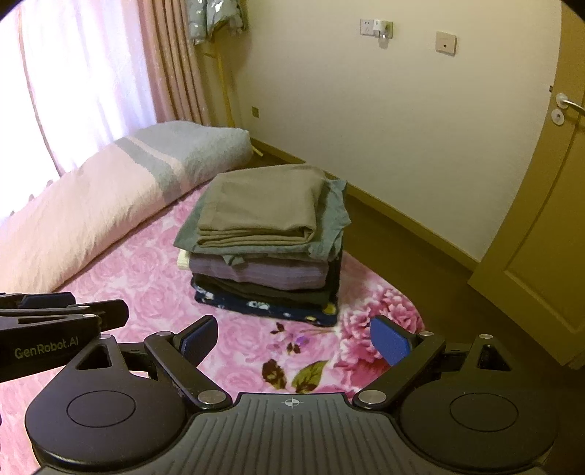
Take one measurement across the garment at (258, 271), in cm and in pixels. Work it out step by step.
Real size ≈ 27.5 cm
Edge pixels: (185, 266), (325, 277)
Apparent size = √((325 - 185)² + (277 - 266)²) = 140 px
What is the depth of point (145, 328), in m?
0.558
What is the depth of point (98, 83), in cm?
112.2
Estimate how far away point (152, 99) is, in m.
1.435
